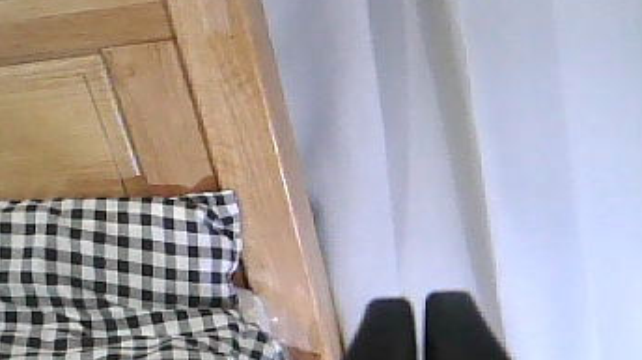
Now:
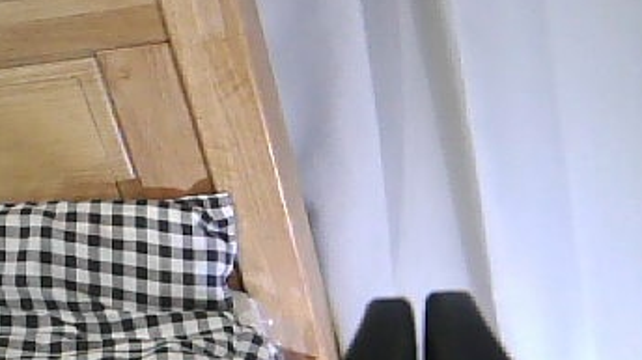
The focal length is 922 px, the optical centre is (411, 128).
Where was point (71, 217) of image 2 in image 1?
[77, 214]
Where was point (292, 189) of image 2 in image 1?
[296, 187]
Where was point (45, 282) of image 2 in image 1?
[51, 279]
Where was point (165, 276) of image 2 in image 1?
[170, 274]
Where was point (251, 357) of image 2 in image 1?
[255, 354]
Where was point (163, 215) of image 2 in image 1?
[168, 212]
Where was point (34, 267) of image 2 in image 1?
[40, 264]
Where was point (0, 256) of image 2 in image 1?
[6, 253]
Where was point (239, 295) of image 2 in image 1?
[244, 293]
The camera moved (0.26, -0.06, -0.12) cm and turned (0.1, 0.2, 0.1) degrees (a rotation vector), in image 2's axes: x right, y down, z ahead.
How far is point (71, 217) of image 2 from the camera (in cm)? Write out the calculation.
Match in image 1: (77, 214)
Lens distortion: small
With the camera's turn undone = (77, 214) rotated by (-0.1, -0.2, -0.1) degrees = (73, 216)
Disparity in x = 73 - 71 = 2 px, too small to triangulate
Depth by eye ≈ 81.1 cm
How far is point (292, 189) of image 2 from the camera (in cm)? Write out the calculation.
Match in image 1: (296, 187)
Lens distortion: small
With the camera's turn undone = (296, 187) rotated by (-0.1, -0.2, -0.1) degrees = (293, 189)
Disparity in x = 293 - 292 = 1 px, too small to triangulate
Depth by eye ≈ 85.0 cm
